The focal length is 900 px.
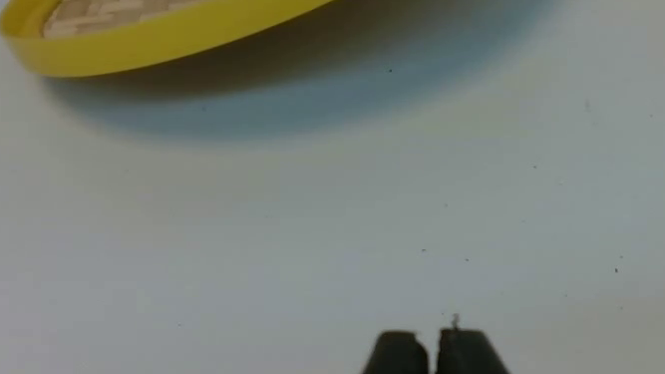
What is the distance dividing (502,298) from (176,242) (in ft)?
0.394

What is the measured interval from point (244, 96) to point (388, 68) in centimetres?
6.3

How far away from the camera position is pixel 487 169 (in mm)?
332

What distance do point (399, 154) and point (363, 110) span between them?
3.3 centimetres

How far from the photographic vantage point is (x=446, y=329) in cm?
28.0

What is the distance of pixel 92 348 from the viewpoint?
300mm

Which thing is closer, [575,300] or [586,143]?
[575,300]

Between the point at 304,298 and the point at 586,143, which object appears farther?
the point at 586,143

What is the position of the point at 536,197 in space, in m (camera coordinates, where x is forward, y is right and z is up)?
(0.316, 0.073, -0.004)

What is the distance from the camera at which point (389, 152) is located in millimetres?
348

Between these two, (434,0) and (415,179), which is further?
(434,0)

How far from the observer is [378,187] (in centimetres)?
33.4

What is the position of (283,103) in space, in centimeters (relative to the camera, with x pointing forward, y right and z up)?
(38.3, -2.0, 3.5)

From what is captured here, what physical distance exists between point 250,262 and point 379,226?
0.046 m

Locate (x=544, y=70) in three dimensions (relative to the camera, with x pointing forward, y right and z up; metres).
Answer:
(0.370, 0.089, 0.049)

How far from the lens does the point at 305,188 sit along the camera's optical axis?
1.115 ft

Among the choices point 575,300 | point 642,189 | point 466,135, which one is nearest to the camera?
point 575,300

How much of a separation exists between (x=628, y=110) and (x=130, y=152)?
201 mm

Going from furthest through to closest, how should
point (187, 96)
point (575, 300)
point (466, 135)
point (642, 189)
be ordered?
1. point (187, 96)
2. point (466, 135)
3. point (642, 189)
4. point (575, 300)

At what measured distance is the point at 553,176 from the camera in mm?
323

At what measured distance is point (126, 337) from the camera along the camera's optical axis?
0.990ft

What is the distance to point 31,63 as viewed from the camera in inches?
14.37
